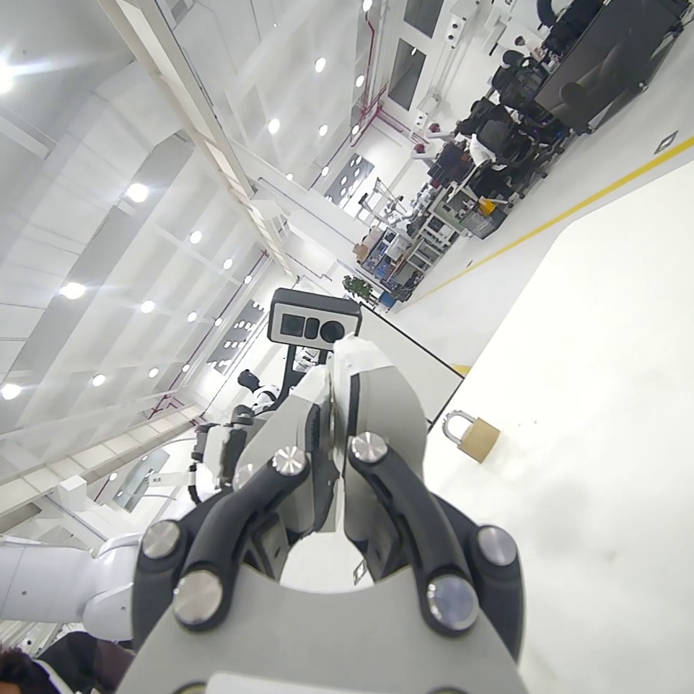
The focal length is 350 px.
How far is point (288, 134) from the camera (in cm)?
515.8
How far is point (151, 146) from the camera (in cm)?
327.3
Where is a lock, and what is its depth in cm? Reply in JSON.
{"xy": [477, 440], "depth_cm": 39.7}
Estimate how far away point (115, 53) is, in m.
2.496
